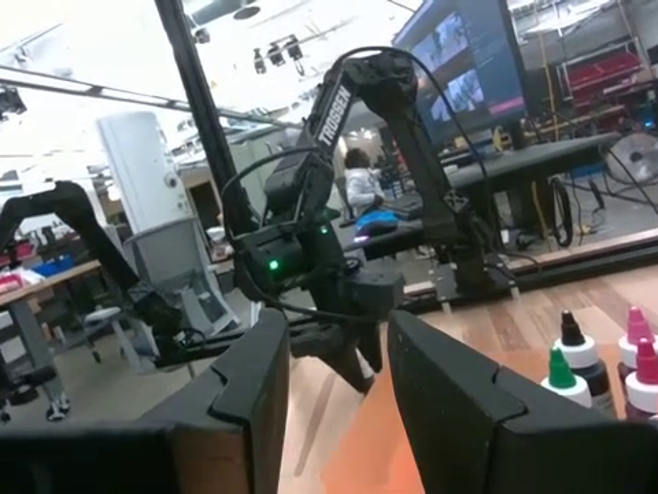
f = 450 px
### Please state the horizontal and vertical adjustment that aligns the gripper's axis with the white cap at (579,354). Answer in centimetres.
The gripper should go 19.5 centimetres right and 12.9 centimetres down.

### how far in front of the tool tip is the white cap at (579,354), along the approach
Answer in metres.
Close to 0.179 metres.

